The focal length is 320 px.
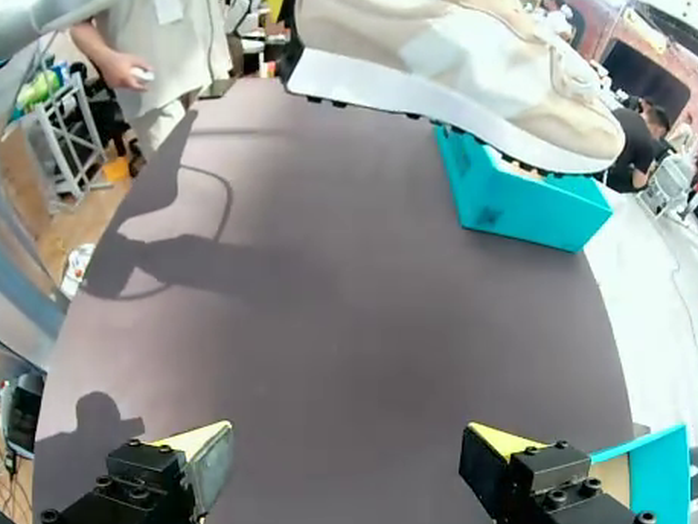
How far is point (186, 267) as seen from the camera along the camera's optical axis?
433 millimetres

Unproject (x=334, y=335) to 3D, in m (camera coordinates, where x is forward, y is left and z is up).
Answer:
(0.399, 0.018, -0.093)

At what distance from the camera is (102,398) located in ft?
0.976

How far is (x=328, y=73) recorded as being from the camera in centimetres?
18.4

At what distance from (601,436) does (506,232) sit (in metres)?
0.405

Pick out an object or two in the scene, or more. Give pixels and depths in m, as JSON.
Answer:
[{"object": "raised shoe", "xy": [450, 44], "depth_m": 0.157}]

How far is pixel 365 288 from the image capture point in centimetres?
44.8

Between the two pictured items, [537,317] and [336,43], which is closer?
[336,43]

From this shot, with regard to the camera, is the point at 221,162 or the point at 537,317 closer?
the point at 537,317

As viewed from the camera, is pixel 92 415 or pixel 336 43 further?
pixel 92 415

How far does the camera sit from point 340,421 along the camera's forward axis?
0.334 metres

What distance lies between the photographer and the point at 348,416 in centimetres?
33.8

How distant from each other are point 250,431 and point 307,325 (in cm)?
15.2

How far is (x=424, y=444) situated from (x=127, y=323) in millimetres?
426

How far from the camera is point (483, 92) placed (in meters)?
0.173

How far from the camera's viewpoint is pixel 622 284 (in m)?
0.569

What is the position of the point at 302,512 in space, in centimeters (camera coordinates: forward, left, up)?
(26.4, 5.1, -26.5)

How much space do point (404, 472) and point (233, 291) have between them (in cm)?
32.0
